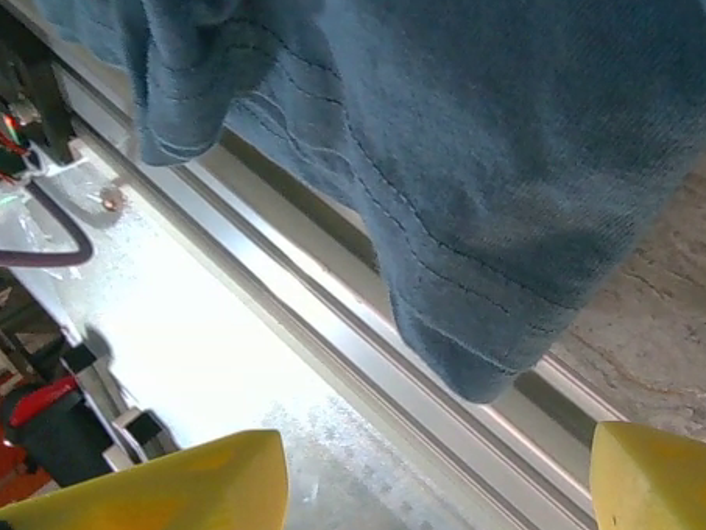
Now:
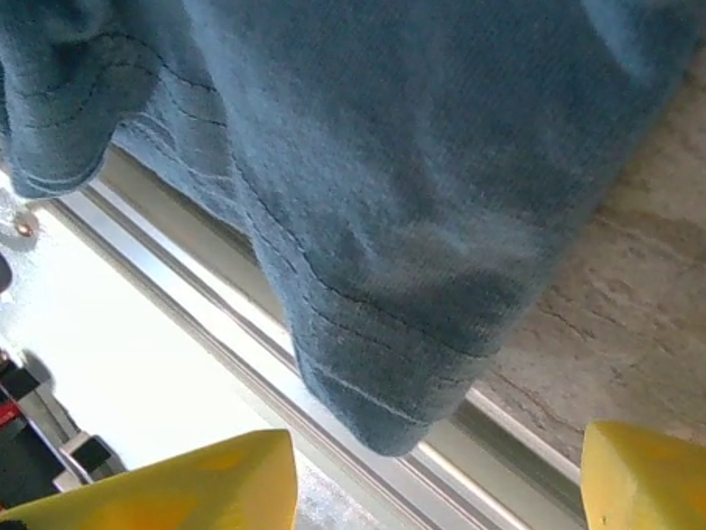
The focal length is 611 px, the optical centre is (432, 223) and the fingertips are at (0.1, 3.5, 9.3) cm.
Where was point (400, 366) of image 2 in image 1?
[496, 316]
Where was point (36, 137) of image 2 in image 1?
[176, 108]
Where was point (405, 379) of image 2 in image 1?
[500, 328]
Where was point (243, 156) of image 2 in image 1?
[361, 127]
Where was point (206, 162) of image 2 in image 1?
[316, 135]
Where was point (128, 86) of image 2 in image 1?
[245, 67]
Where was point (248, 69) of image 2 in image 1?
[383, 47]
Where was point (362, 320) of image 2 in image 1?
[465, 273]
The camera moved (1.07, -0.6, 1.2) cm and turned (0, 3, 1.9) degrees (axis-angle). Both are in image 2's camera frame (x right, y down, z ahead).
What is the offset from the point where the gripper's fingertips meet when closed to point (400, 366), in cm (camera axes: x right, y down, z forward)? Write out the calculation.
Same point in image 1: (496, 316)
Lens distortion: small
With the camera's turn undone = (496, 316) rotated by (0, -3, -1.9) degrees = (467, 314)
Parallax in x = 467 − 400 = 67 px
Pixels from centre = 467 − 432 = 35 px
Depth = (focal length × move right − pixels from centre × move ahead) / parallax = (611 × 1.07 − 35 × 1.2) / 67 = (653.77 − 42) / 67 = 611.77 / 67 = 9.1 cm
Right of the camera = (x − centre x) × depth / focal length = (400 − 432) × 9.1 / 611 = -0.5 cm
Down from the camera = (y − centre y) × depth / focal length = (366 − 223) × 9.1 / 611 = 2.1 cm
From the fingertips = (right, down, depth) − fingertips = (-0.5, 2.1, 9.1) − (0.1, 3.5, 9.3) = (-0.6, -1.4, -0.2) cm
Between the fingers? maybe
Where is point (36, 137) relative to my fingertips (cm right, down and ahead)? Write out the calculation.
Same point in image 1: (176, 108)
Lens distortion: small
With the camera's turn undone = (176, 108) rotated by (0, -3, -1.9) degrees = (134, 115)
Parallax in x = 134 − 36 = 98 px
Pixels from centre = 134 − 432 = -298 px
Depth = (focal length × move right − pixels from centre × move ahead) / parallax = (611 × 1.07 − (-298) × 1.2) / 98 = (653.77 − (-357.6)) / 98 = 1011.37 / 98 = 10.3 cm
Right of the camera = (x − centre x) × depth / focal length = (36 − 432) × 10.3 / 611 = -6.7 cm
Down from the camera = (y − centre y) × depth / focal length = (137 − 223) × 10.3 / 611 = -1.4 cm
From the fingertips = (right, down, depth) − fingertips = (-6.7, -1.4, 10.3) − (0.1, 3.5, 9.3) = (-6.8, -4.9, 1.0) cm
Between the fingers? no
